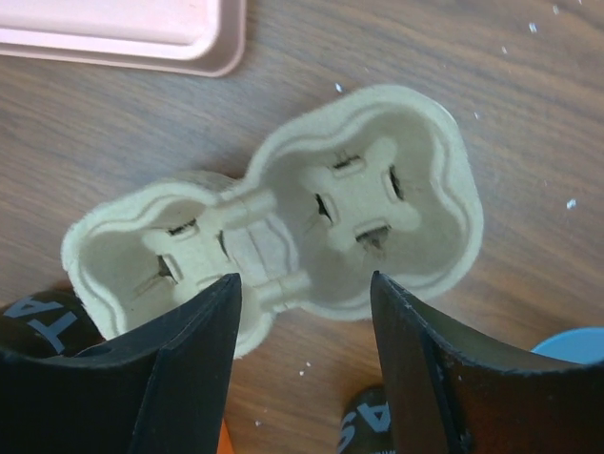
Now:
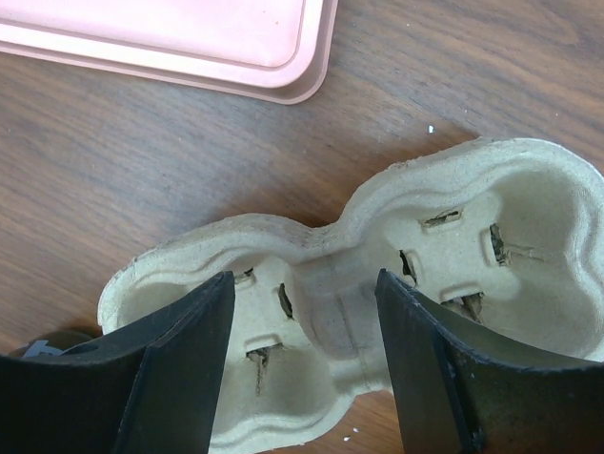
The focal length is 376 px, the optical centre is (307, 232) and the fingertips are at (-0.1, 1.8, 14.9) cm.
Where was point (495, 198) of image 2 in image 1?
[391, 142]
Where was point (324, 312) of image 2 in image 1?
[240, 245]
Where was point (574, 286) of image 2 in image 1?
[443, 209]
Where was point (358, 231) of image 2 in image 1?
[257, 174]
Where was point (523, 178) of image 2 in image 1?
[395, 120]
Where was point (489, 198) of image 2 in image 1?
[385, 143]
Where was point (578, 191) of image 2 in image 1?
[430, 126]
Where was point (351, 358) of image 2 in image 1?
[267, 281]
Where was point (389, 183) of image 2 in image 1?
[276, 132]
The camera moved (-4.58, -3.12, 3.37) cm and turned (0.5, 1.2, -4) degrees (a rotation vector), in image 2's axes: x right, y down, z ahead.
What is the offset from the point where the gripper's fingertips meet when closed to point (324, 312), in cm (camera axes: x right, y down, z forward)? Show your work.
Same point in image 1: (240, 245)
Lens distortion: small
Corrected for the turn = (240, 245) rotated by (-0.5, -1.2, 4) degrees = (231, 243)
Shift in x = 231 − 324 = -93 px
Pixels from centre = 231 − 307 = -76 px
Depth = (focal length × move right − pixels from centre × move ahead) / shift = (376 × (-4.58) − (-76) × 3.37) / (-93) = (-1722.08 − (-256.12)) / (-93) = -1465.96 / (-93) = 15.8 cm
Right of the camera = (x − centre x) × depth / focal length = (324 − 307) × 15.8 / 376 = 0.7 cm
Down from the camera = (y − centre y) × depth / focal length = (312 − 232) × 15.8 / 376 = 3.4 cm
From the fingertips = (right, down, depth) − fingertips = (0.7, 3.4, 15.8) − (-0.1, 1.8, 14.9) = (0.8, 1.6, 0.9) cm
Between the fingers? maybe
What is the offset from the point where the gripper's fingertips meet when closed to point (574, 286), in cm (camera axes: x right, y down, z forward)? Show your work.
Same point in image 1: (443, 209)
Lens distortion: small
Corrected for the turn = (443, 209) rotated by (-0.5, -1.2, 4) degrees = (435, 222)
Shift in x = 435 − 574 = -139 px
Pixels from centre = 435 − 307 = 128 px
Depth = (focal length × move right − pixels from centre × move ahead) / shift = (376 × (-4.58) − 128 × 3.37) / (-139) = (-1722.08 − 431.36) / (-139) = -2153.44 / (-139) = 15.5 cm
Right of the camera ≈ 11.2 cm
Down from the camera ≈ 2.2 cm
From the fingertips = (right, down, depth) − fingertips = (11.2, 2.2, 15.5) − (-0.1, 1.8, 14.9) = (11.3, 0.4, 0.6) cm
Between the fingers? no
